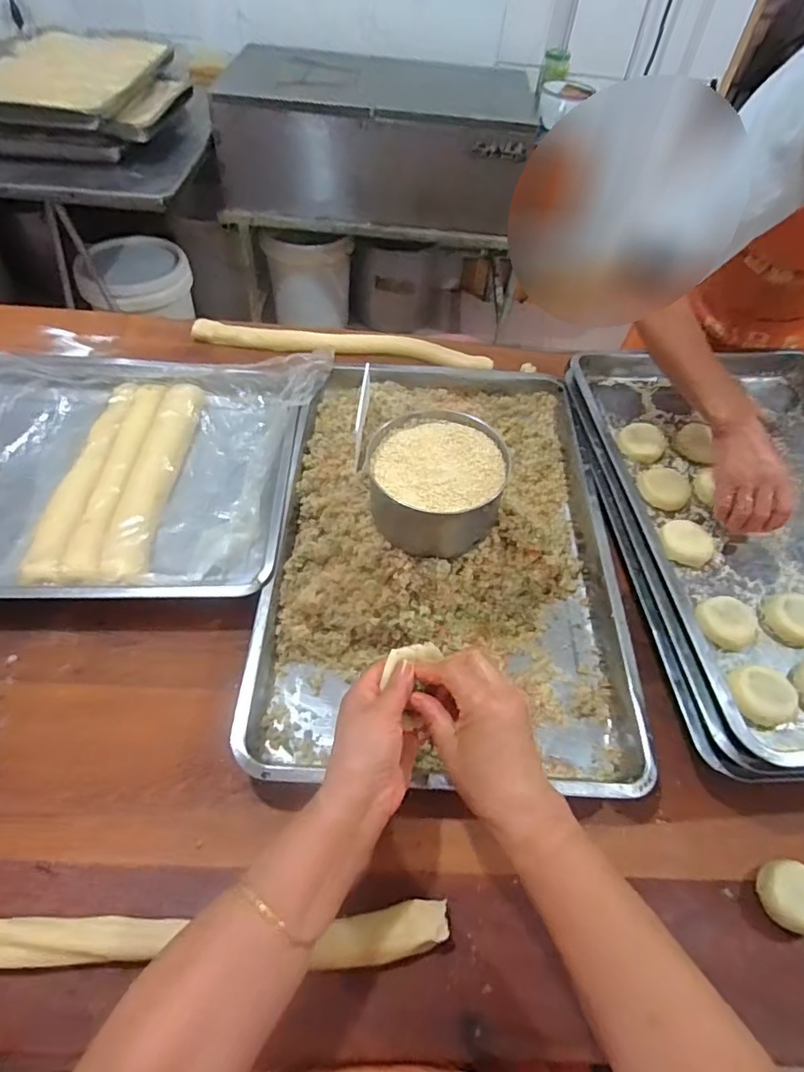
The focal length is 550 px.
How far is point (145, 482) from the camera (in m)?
0.68
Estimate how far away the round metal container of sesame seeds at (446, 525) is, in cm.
57.2
